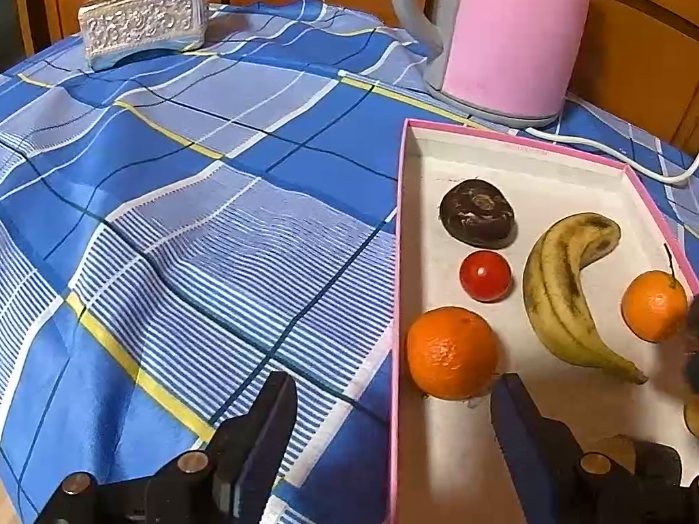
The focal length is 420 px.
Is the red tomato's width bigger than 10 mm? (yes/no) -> Yes.
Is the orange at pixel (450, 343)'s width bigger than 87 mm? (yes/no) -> No.
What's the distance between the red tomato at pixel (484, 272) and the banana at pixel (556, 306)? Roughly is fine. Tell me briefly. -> Around 39 mm.
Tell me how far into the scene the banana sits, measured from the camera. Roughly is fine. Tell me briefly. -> 191 mm.
